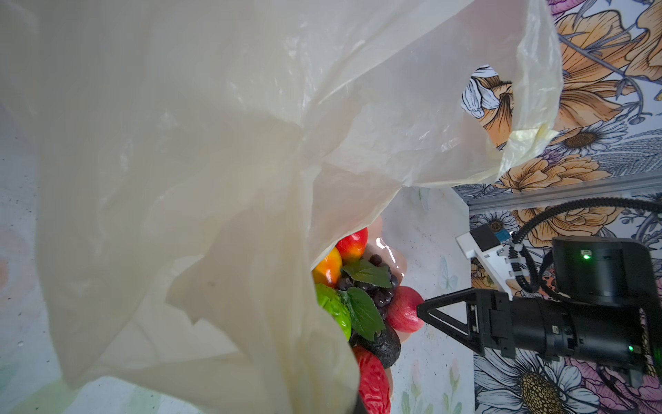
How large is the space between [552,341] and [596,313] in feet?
0.174

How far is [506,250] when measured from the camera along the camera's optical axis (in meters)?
0.316

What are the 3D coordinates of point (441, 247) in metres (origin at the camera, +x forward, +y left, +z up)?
(0.647, -0.330, -0.125)

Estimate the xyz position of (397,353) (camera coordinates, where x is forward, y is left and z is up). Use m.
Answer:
(0.308, -0.099, -0.191)

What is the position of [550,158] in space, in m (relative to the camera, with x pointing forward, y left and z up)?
(0.622, -0.612, 0.103)

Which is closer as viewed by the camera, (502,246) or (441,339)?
(502,246)

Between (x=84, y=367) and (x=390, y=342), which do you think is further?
(x=390, y=342)

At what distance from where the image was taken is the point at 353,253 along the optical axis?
1.039 ft

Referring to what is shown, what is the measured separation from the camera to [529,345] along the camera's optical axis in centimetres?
27.0

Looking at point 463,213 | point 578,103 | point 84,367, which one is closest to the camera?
point 84,367

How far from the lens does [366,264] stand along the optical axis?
1.062 ft

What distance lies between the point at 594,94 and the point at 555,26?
18.7cm

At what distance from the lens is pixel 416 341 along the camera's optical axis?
0.498m

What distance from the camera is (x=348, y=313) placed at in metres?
0.259

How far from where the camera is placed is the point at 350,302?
0.284m

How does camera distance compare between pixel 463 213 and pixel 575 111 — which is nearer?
pixel 575 111

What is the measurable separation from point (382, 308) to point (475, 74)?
0.471m

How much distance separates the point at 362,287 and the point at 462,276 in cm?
56.7

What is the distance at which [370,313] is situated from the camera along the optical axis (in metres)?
0.268

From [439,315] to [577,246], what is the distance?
0.558 ft

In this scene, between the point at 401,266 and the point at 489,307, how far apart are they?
0.463 feet

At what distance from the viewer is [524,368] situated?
2.083 feet

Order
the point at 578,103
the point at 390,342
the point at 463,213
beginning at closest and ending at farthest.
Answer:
1. the point at 390,342
2. the point at 578,103
3. the point at 463,213
